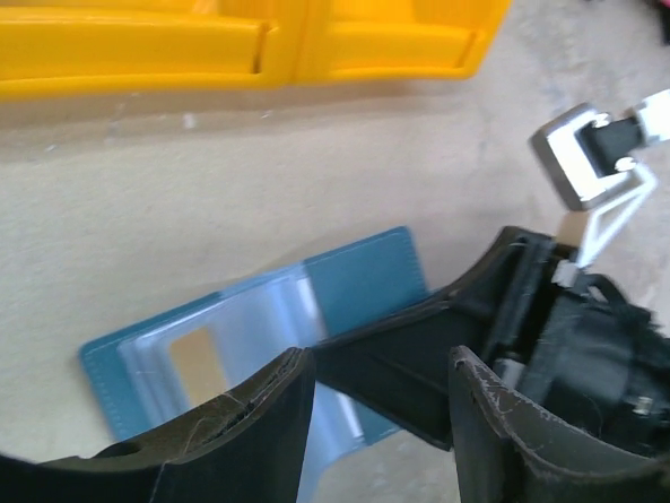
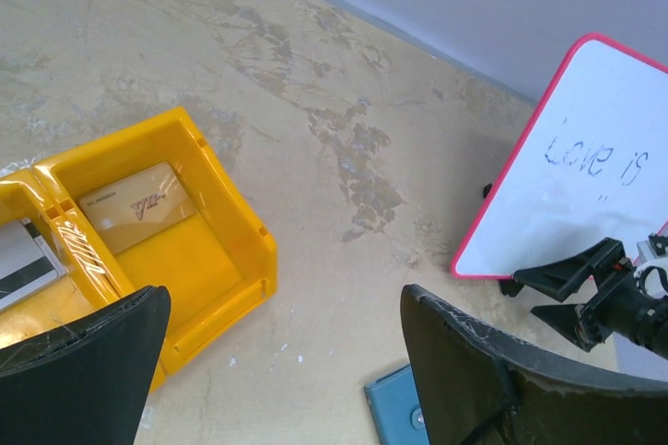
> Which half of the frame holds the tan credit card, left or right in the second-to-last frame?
Left
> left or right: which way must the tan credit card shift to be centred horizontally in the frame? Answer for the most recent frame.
Right
